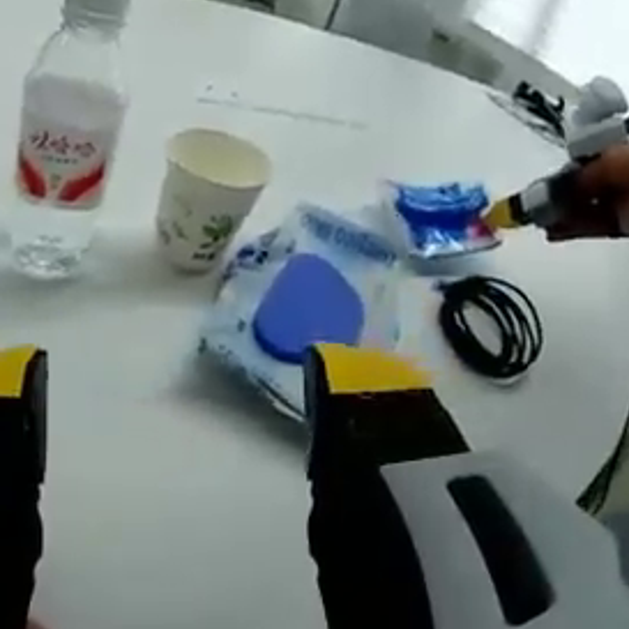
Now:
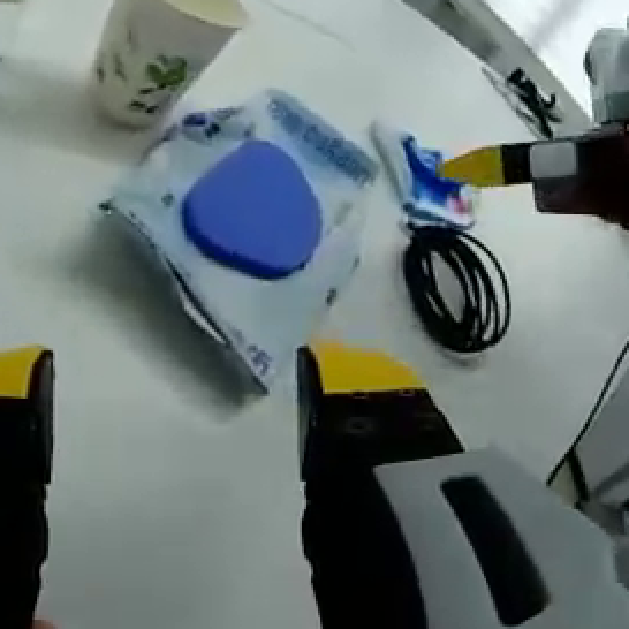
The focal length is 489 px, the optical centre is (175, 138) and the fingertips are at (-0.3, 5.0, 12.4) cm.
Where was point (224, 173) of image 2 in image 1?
[279, 290]
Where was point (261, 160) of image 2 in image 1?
[304, 270]
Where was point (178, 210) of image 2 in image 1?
[250, 331]
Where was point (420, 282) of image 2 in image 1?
[456, 331]
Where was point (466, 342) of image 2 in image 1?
[506, 368]
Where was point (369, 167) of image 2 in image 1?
[394, 249]
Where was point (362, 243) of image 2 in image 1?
[400, 313]
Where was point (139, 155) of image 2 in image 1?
[212, 295]
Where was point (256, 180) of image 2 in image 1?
[305, 288]
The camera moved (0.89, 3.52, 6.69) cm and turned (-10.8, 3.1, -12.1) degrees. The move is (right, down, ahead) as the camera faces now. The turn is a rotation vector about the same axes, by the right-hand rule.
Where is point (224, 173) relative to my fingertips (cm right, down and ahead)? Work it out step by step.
Match in image 1: (279, 290)
Lens distortion: too large to triangulate
Depth ~ 27.3 cm
Right of the camera = (x - centre x) * depth / focal length = (224 - 175) * 27.3 / 489 = 2.7 cm
Down from the camera = (y - centre y) * depth / focal length = (173 - 138) * 27.3 / 489 = 2.0 cm
From the fingertips = (right, down, depth) - fingertips = (2.7, 2.0, 27.3) - (-0.3, 5.0, 12.4) = (3.0, -3.0, 14.9) cm
Is that point where the fingertips would close? no
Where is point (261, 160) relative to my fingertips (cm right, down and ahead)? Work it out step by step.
Match in image 1: (304, 270)
Lens distortion: too large to triangulate
Depth ~ 30.0 cm
Right of the camera = (x - centre x) * depth / focal length = (261 - 175) * 30.0 / 489 = 5.3 cm
Down from the camera = (y - centre y) * depth / focal length = (160 - 138) * 30.0 / 489 = 1.3 cm
From the fingertips = (right, down, depth) - fingertips = (5.3, 1.3, 30.0) - (-0.3, 5.0, 12.4) = (5.6, -3.7, 17.6) cm
Is that point where the fingertips would close? no
